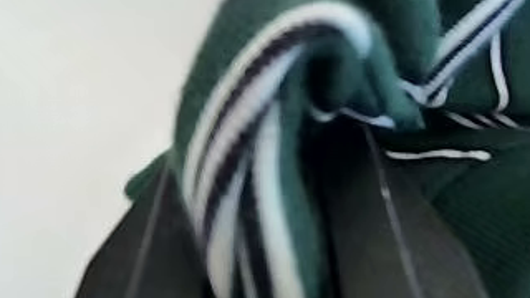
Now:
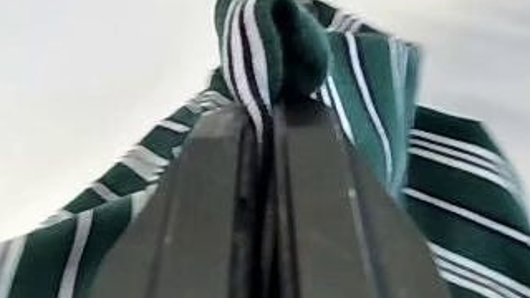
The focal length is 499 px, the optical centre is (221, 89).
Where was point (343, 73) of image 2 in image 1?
moved
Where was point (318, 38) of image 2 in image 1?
moved
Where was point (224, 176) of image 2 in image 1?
on the gripper
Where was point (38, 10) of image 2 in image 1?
out of view
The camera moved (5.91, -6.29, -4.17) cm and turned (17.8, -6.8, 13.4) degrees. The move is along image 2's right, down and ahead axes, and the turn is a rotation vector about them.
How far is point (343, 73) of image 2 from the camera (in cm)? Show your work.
In image 1: it moved, so can't triangulate
Depth ~ 11.5 cm
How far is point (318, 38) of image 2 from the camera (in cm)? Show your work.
In image 1: it moved, so can't triangulate
Depth ~ 9.2 cm
